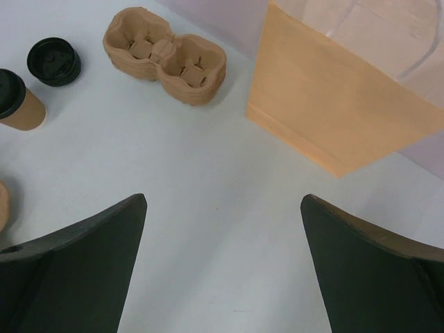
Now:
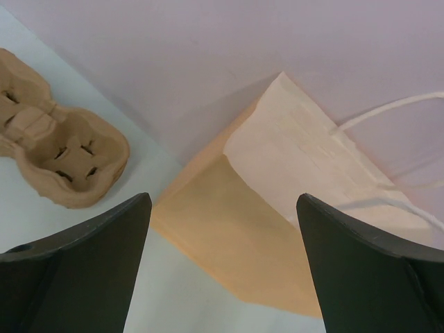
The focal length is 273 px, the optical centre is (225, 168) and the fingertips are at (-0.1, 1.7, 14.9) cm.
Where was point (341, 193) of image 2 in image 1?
[407, 34]
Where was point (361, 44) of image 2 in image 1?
out of view
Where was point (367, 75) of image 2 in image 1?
out of view
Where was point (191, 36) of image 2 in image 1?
out of view
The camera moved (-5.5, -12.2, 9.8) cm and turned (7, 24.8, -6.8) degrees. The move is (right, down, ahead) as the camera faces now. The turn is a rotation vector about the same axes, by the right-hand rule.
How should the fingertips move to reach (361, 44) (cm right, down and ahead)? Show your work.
Match in image 1: out of view, so can't triangulate
Depth by eye ≈ 20.5 cm
Right of the camera ≈ 10.4 cm
Down from the camera ≈ -9.5 cm
Offset = (right, down, depth) - fingertips = (10.4, -9.5, 20.5) - (-0.1, 1.7, 14.9) = (10.5, -11.2, 5.6) cm
Between the fingers? no
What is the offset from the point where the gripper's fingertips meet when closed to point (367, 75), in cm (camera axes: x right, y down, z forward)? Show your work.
Match in image 1: out of view, so can't triangulate
Depth by eye ≈ 21.8 cm
Right of the camera ≈ 11.5 cm
Down from the camera ≈ -7.5 cm
Offset = (right, down, depth) - fingertips = (11.5, -7.5, 21.8) - (-0.1, 1.7, 14.9) = (11.6, -9.2, 6.9) cm
Between the fingers? no
